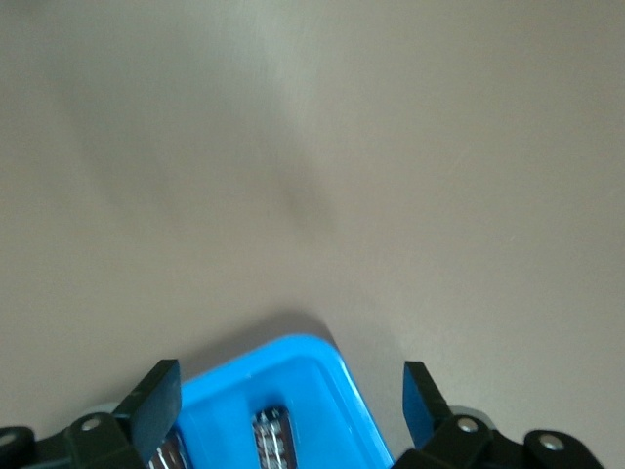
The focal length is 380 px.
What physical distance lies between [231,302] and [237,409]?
3.46 inches

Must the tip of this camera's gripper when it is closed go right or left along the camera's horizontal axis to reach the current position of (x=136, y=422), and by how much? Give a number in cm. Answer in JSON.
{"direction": "left", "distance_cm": 4.5}

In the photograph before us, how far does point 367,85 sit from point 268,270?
0.164 m

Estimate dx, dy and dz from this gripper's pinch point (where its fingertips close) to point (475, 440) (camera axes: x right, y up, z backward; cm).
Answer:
(5.2, 1.0, 6.6)

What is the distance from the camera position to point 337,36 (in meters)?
0.291

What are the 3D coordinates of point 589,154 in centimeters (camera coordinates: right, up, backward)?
(21.5, 6.6, -29.5)

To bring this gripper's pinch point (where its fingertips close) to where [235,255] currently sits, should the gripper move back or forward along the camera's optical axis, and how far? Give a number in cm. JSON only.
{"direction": "forward", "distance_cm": 13.7}

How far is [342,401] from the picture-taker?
0.983ft

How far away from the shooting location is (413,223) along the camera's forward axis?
29.9cm

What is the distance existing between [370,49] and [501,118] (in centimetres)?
11.5

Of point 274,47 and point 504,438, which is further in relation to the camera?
point 274,47

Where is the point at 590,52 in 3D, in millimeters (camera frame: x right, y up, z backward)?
(212, 144, -290)

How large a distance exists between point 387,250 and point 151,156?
200 millimetres

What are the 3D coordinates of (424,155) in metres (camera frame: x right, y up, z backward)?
(0.085, 0.065, -0.295)

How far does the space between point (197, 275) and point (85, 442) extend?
0.210 meters

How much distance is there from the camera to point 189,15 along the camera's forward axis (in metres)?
0.291

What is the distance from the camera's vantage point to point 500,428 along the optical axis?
1.010ft

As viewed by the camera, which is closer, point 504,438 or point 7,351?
point 504,438

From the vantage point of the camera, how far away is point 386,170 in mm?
296

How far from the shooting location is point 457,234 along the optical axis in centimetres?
29.9

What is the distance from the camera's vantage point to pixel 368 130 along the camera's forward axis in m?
0.295

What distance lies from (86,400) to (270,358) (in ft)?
0.551

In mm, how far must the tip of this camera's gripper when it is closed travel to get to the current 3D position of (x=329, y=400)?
157

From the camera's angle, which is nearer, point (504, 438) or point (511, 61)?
point (504, 438)

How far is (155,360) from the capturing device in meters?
0.306
